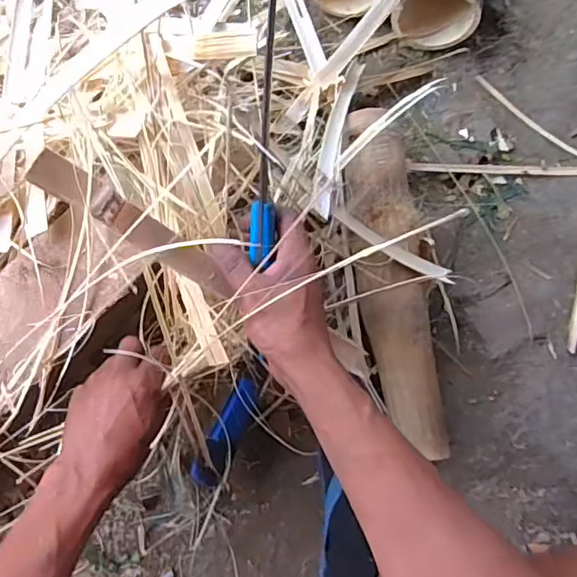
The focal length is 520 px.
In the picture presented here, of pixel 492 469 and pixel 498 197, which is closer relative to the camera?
pixel 492 469

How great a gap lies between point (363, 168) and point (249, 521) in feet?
1.49

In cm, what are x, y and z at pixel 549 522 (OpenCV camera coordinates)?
(29.8, 27.3, 73.4)

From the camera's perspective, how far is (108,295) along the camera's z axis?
1.573 feet

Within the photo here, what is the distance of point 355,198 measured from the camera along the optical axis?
676 mm

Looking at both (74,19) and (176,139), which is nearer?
(176,139)

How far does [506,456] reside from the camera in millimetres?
736

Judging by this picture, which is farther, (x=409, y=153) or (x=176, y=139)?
(x=409, y=153)

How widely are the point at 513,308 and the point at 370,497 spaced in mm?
473

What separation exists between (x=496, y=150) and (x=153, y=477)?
2.162 feet

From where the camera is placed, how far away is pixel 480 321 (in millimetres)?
751

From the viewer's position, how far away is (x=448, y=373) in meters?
0.74

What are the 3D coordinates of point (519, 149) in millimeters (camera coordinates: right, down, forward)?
(337, -219, 846)

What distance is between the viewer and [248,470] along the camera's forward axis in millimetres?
654

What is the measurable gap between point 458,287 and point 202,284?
0.45 m

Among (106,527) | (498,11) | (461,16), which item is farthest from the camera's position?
(498,11)

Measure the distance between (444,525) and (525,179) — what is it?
0.62 metres

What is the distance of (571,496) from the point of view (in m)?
0.74

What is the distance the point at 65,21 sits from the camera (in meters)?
0.63

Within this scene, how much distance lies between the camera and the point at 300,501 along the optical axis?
0.67 metres

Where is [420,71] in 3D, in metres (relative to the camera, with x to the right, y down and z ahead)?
(0.194, -0.340, 0.814)

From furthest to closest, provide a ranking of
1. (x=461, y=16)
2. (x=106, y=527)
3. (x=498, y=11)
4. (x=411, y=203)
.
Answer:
1. (x=498, y=11)
2. (x=461, y=16)
3. (x=411, y=203)
4. (x=106, y=527)

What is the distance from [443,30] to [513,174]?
240 mm
